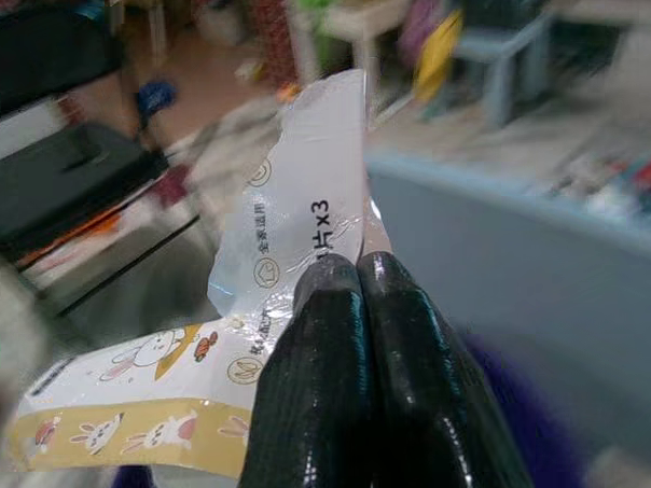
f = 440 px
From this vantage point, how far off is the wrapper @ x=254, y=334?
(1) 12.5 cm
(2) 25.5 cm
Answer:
1
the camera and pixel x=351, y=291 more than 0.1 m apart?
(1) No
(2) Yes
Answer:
1
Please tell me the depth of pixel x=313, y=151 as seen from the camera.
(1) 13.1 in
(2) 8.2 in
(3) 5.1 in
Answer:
3
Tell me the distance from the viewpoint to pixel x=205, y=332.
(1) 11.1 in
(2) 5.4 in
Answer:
2
